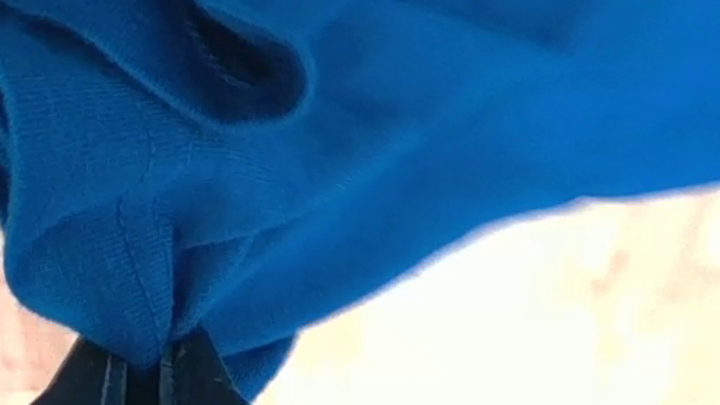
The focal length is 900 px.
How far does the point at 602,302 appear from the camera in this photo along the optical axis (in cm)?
32.7

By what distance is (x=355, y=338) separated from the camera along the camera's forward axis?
0.922ft

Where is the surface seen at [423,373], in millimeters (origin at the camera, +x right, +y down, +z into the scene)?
(19, 56, 304)

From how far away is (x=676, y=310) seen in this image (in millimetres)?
349

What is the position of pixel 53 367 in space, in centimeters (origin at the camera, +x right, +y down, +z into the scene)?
(-8.2, 4.5, 23.2)

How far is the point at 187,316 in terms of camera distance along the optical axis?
13.5 cm

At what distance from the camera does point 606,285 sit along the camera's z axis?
0.324 metres

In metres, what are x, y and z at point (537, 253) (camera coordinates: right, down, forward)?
(0.053, 0.016, 0.300)

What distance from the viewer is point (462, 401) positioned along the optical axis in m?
0.321

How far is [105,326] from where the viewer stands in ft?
0.397

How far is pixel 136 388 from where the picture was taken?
108 millimetres

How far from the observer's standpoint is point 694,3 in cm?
26.0
